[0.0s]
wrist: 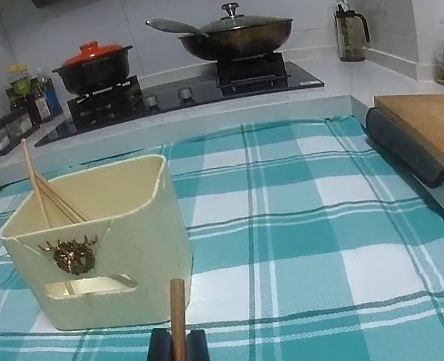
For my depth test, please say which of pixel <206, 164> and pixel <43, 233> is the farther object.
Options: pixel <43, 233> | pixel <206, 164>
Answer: pixel <206, 164>
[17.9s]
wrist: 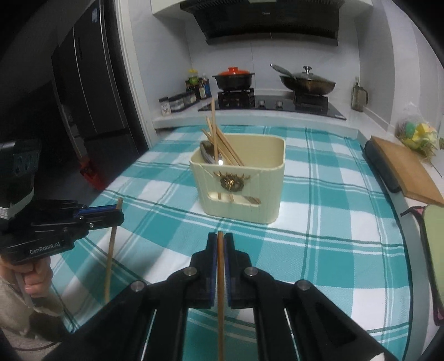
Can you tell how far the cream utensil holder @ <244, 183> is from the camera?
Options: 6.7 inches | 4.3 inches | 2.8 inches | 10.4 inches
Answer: 10.4 inches
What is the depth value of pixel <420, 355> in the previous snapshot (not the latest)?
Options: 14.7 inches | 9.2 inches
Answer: 9.2 inches
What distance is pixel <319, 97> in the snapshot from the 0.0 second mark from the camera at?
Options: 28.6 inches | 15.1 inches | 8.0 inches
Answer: 28.6 inches
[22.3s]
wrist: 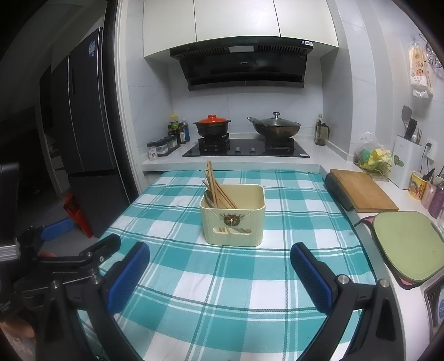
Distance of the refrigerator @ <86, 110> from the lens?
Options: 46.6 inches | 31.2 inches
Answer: 31.2 inches
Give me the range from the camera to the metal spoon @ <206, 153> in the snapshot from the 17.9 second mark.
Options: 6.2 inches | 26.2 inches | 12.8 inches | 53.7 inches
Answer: 12.8 inches
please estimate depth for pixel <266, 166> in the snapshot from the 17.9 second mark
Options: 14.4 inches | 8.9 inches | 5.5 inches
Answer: 14.4 inches
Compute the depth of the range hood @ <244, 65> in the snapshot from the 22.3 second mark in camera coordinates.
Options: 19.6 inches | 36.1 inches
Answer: 36.1 inches
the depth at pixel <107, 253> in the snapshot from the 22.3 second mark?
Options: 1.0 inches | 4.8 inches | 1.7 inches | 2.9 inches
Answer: 4.8 inches
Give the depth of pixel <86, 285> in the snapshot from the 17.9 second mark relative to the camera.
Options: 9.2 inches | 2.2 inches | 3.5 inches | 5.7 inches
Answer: 9.2 inches
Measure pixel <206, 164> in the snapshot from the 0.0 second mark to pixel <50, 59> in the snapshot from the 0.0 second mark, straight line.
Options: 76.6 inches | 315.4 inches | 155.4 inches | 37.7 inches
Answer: 37.7 inches
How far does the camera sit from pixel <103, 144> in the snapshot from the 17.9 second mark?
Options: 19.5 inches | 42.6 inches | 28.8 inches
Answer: 42.6 inches
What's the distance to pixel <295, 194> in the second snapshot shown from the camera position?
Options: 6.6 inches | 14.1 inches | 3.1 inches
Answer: 14.1 inches
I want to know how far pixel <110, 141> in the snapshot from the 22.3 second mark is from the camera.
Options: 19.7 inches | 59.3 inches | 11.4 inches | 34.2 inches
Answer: 34.2 inches
